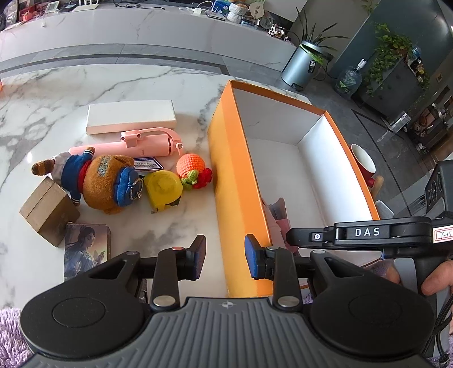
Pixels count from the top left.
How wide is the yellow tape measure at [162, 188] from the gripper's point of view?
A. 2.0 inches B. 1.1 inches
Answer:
A
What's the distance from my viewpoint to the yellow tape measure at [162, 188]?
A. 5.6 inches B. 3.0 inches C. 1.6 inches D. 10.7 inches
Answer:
D
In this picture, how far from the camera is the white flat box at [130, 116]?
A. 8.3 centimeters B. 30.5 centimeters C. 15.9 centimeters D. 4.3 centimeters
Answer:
B
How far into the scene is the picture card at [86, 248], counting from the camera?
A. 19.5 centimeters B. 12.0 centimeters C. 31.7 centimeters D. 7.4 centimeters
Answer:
A
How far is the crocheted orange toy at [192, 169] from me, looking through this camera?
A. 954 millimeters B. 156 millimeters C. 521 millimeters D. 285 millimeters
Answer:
D
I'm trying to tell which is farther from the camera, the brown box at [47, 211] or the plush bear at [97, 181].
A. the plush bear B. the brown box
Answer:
A
